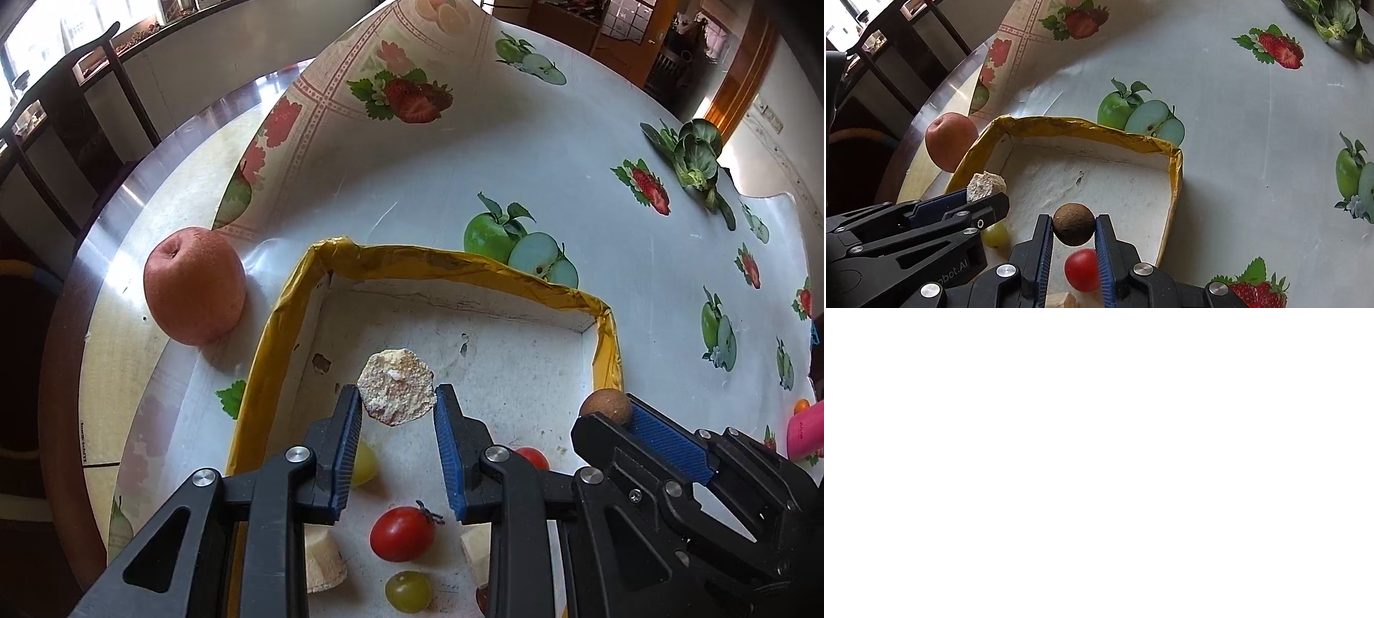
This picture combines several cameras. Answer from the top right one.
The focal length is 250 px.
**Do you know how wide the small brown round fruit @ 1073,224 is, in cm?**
2.0 cm

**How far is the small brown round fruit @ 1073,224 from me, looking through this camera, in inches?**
4.4 in

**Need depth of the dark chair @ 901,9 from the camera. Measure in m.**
0.742 m

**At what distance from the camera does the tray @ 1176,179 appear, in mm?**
163 mm

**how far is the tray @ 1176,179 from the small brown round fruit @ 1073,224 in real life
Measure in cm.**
8.9 cm

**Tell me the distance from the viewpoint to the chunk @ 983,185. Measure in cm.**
17.6 cm

